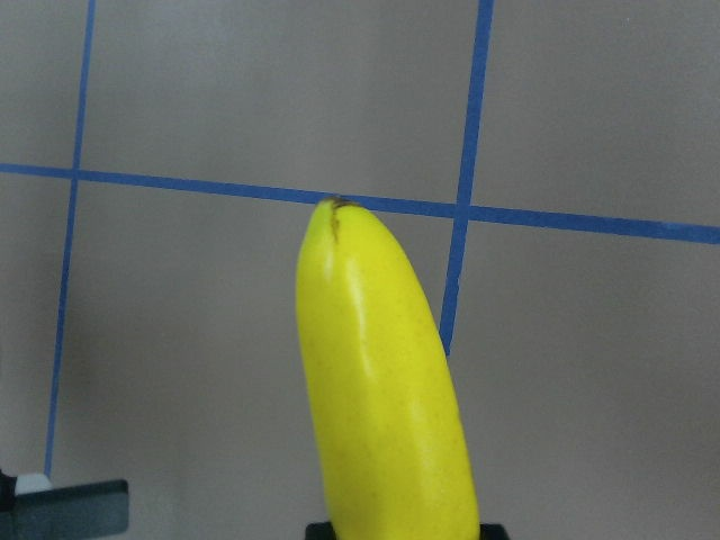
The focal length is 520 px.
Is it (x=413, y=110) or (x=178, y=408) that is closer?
(x=413, y=110)

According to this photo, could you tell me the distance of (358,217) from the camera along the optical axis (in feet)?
0.51

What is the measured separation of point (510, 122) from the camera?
346 mm

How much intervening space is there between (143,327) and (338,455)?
40.3 cm

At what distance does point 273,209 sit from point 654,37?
0.942ft

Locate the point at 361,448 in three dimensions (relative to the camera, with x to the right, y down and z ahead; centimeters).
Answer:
(0.0, 4.6, 13.3)

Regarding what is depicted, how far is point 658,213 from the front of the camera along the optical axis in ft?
1.02

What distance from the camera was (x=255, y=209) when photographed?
0.43 meters

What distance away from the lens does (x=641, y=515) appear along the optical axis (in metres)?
0.31

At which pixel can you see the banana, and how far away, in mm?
(383, 406), 134 mm

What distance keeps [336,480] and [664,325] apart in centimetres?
25.5

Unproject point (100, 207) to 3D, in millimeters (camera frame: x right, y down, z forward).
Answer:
(-256, -60, 511)

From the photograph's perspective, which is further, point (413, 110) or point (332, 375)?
point (413, 110)

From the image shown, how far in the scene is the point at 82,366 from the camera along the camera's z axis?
522 mm

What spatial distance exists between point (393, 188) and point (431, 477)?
0.27 metres

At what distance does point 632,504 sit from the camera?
316mm

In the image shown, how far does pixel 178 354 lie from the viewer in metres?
0.47
